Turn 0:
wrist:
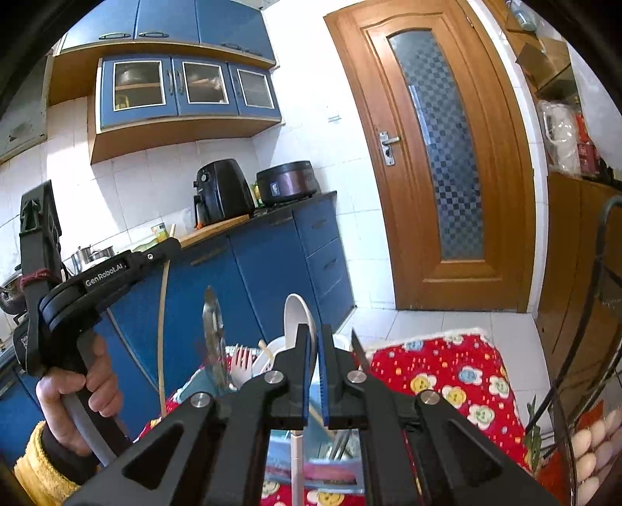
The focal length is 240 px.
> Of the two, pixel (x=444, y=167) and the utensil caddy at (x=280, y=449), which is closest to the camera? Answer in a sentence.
Of the utensil caddy at (x=280, y=449) and pixel (x=444, y=167), the one nearer the lens is the utensil caddy at (x=280, y=449).
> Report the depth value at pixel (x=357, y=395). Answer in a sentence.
The depth at pixel (x=357, y=395) is 3.0 inches.
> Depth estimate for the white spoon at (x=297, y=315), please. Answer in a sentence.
The camera is separated from the white spoon at (x=297, y=315) by 6.1 inches.
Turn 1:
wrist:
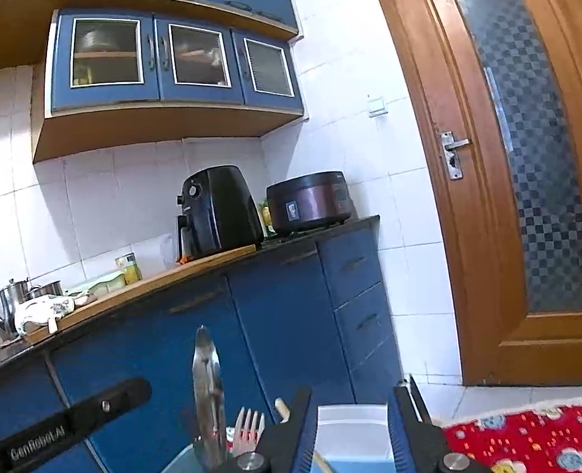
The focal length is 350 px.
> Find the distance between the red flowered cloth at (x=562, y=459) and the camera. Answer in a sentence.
The distance from the camera to the red flowered cloth at (x=562, y=459) is 7.8 inches.
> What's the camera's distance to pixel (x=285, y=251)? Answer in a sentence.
Along the camera's viewing axis, pixel (x=285, y=251) is 39.3 inches out.
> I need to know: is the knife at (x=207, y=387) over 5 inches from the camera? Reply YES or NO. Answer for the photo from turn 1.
YES.
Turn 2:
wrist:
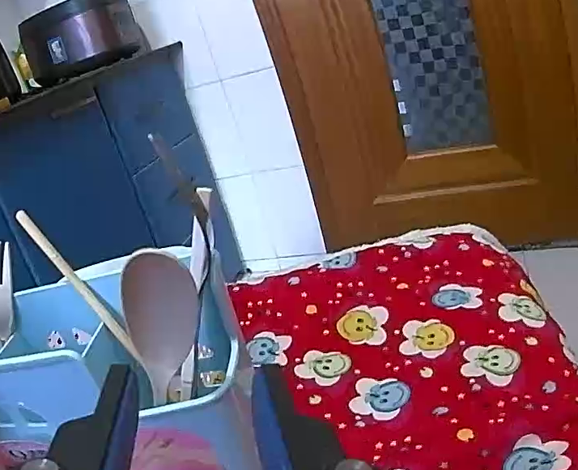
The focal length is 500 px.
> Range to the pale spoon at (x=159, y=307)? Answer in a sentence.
From the viewpoint of this photo, the pale spoon at (x=159, y=307) is 6.6 inches away.
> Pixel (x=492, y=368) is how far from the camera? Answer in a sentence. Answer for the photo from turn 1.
The distance between the lens and pixel (x=492, y=368) is 44.8 inches.
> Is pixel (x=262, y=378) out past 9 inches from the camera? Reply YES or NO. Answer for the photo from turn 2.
NO.
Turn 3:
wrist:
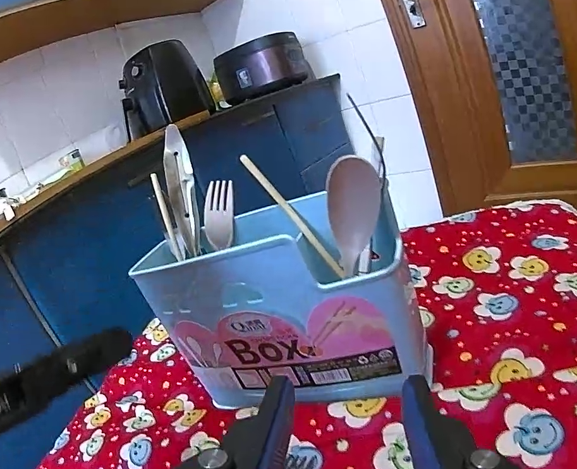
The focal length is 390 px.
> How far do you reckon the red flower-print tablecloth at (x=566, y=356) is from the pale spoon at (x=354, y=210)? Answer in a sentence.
Measured in 3D, the distance from the red flower-print tablecloth at (x=566, y=356) to the pale spoon at (x=354, y=210) is 7.2 inches.
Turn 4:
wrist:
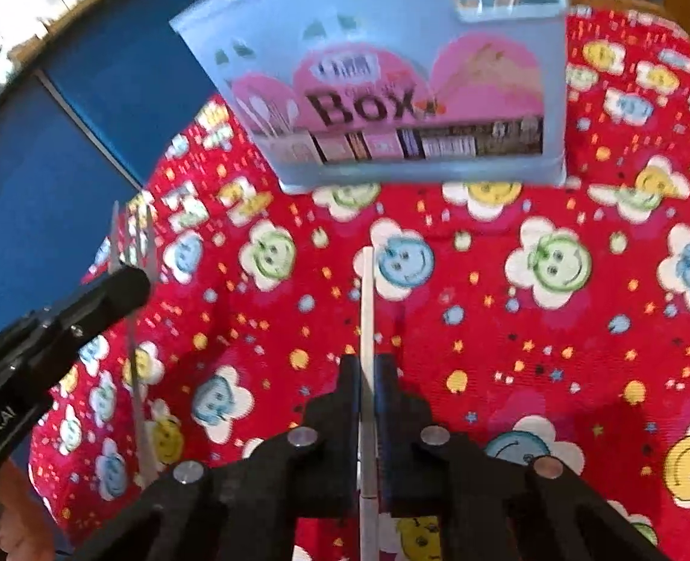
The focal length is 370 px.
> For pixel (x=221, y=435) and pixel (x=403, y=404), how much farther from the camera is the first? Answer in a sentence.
Measured from the camera, pixel (x=221, y=435) sits behind pixel (x=403, y=404) by 2.7 inches.
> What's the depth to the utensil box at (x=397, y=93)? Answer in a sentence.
From the lens, the utensil box at (x=397, y=93) is about 5.9 inches away.
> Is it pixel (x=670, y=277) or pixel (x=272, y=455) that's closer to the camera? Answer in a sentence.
Depth-wise, of pixel (x=670, y=277) and pixel (x=272, y=455), the nearer is pixel (x=272, y=455).
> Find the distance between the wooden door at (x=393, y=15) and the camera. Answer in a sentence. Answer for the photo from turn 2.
The distance from the camera to the wooden door at (x=393, y=15) is 46.2 inches.
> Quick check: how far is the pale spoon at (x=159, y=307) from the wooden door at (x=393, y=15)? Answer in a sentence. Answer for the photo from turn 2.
The segment joining the pale spoon at (x=159, y=307) and the wooden door at (x=393, y=15) has a length of 47.6 inches.
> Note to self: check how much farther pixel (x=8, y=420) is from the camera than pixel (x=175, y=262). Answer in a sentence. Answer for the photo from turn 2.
Behind pixel (x=175, y=262), at a greater camera distance, sits pixel (x=8, y=420), by 1.3 inches.
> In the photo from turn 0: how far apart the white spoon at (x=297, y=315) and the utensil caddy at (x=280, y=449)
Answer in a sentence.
The real-world distance between the white spoon at (x=297, y=315) and the utensil caddy at (x=280, y=449) is approximately 4.4 inches.
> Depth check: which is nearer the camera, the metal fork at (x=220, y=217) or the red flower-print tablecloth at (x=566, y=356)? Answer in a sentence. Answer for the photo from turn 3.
In the comparison between the metal fork at (x=220, y=217) and the red flower-print tablecloth at (x=566, y=356), the closer to the camera is the red flower-print tablecloth.
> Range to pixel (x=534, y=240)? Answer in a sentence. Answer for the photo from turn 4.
Pixel (x=534, y=240) lies at roughly 5.9 inches from the camera.
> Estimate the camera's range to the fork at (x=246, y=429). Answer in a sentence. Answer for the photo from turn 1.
From where the picture was taken, the fork at (x=246, y=429) is about 8.3 inches away.
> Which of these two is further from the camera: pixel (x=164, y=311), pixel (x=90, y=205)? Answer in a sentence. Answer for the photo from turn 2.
Of pixel (x=164, y=311) and pixel (x=90, y=205), the one sitting further away is pixel (x=90, y=205).
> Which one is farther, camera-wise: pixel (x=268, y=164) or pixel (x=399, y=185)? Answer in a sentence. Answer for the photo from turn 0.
Of the two, pixel (x=268, y=164) and pixel (x=399, y=185), the farther is pixel (x=268, y=164).
